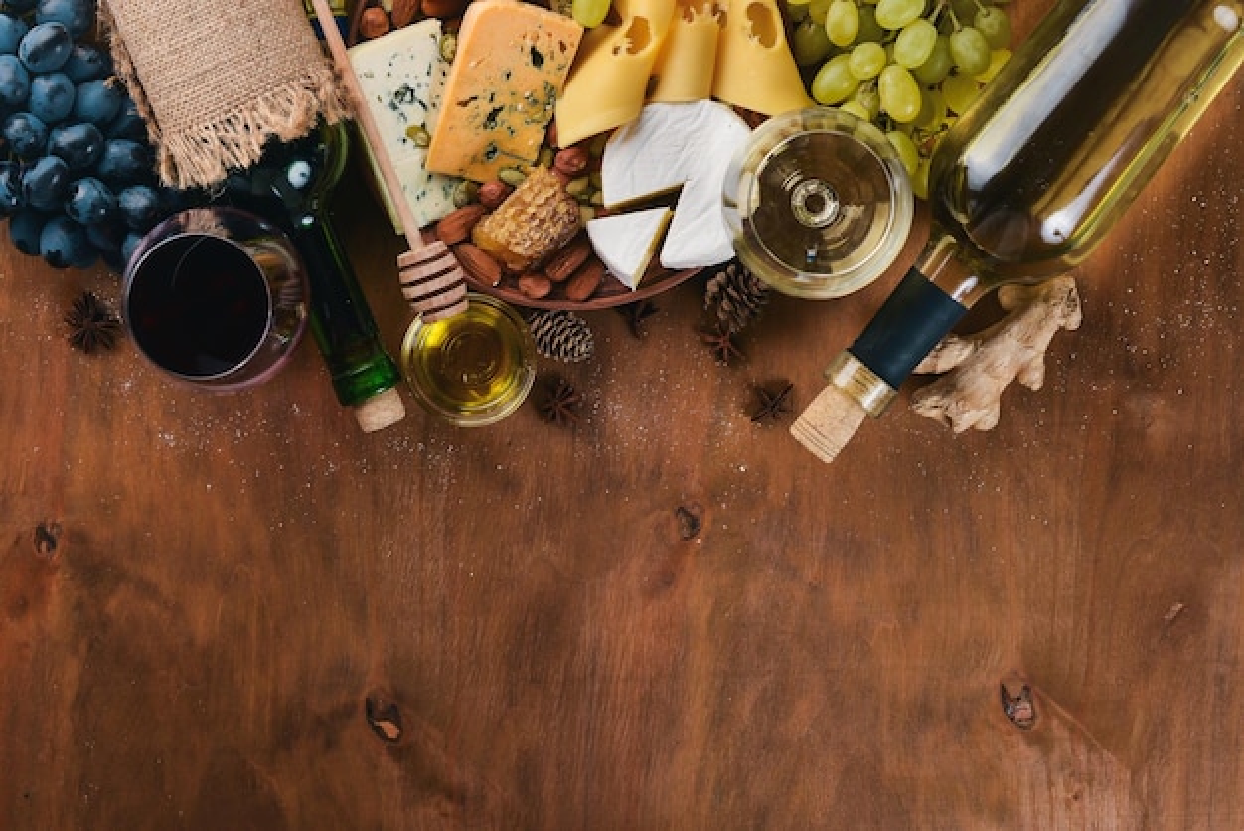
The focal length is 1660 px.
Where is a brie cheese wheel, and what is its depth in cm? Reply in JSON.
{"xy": [678, 167], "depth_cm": 79.7}
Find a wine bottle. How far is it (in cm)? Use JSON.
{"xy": [326, 267], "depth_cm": 80.0}
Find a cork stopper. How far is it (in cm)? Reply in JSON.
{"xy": [841, 406], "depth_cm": 78.0}
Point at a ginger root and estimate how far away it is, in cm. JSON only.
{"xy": [996, 356], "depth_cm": 82.9}
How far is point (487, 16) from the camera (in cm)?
76.5
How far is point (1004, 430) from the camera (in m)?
0.868
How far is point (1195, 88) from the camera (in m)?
0.767
